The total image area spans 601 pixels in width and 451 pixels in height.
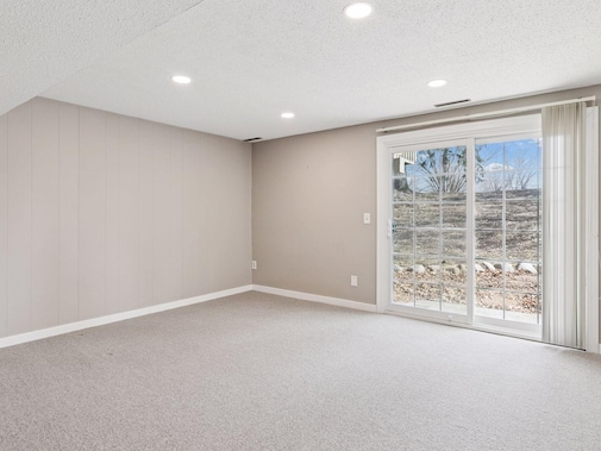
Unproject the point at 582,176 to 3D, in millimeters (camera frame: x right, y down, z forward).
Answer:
(2390, -416, 3344)

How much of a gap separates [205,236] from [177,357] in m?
2.27

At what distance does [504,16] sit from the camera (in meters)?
2.14

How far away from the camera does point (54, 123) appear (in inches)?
148

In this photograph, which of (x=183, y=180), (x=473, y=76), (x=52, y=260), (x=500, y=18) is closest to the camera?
(x=500, y=18)

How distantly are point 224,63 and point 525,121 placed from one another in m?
2.85

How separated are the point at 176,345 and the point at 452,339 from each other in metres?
2.55

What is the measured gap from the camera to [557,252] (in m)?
3.47

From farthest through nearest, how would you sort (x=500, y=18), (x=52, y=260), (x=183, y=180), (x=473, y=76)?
(x=183, y=180) > (x=52, y=260) > (x=473, y=76) > (x=500, y=18)

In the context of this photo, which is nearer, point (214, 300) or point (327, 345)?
point (327, 345)

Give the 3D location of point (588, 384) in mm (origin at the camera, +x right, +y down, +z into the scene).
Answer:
(1980, 1095, 2741)

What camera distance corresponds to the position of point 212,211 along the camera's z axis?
5371mm

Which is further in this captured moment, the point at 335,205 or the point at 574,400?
the point at 335,205

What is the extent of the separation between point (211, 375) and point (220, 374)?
0.07 metres

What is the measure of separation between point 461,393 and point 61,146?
408 cm

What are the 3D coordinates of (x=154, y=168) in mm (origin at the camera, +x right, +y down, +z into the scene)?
(-1746, -683, 4637)

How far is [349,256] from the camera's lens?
499 cm

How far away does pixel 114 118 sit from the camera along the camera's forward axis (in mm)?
4257

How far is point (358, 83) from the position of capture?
10.7 ft

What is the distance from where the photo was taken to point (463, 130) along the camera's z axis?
4068 mm

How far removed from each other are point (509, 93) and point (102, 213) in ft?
13.8

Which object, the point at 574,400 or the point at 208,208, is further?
the point at 208,208

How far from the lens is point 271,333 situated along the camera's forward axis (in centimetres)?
388
